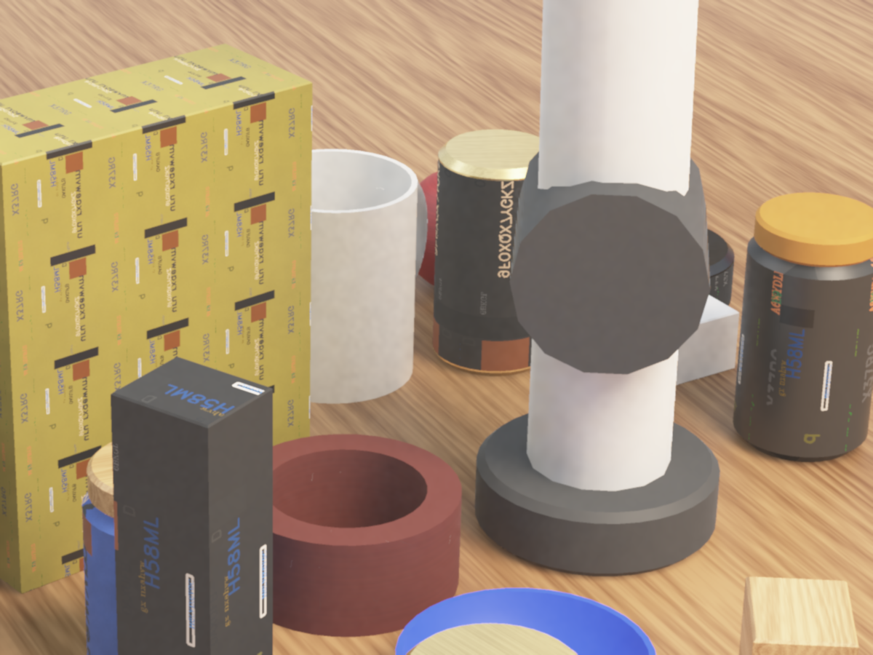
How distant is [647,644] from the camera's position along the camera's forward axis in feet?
3.873

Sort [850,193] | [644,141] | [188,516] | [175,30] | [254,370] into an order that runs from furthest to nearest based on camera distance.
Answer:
[175,30] > [850,193] > [254,370] > [644,141] > [188,516]

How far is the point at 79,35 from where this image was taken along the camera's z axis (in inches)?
77.40

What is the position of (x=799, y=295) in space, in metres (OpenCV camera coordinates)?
(0.182, -0.016, 1.354)

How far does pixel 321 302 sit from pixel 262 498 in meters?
0.370

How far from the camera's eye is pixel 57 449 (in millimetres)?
1243

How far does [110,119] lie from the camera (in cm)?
121.7

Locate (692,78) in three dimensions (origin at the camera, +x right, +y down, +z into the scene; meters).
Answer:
(0.117, -0.114, 1.235)

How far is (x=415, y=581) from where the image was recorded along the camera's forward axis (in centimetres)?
123.4

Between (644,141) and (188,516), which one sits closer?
(188,516)

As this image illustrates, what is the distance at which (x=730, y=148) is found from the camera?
5.894 ft

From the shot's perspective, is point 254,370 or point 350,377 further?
point 350,377

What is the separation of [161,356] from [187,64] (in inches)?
5.53

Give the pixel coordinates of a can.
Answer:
[479, 252]

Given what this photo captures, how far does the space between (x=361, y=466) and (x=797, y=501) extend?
22.7cm

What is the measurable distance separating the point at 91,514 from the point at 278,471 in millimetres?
141

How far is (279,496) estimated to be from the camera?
1.286 meters

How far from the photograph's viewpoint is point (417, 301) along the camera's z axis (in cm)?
156.5
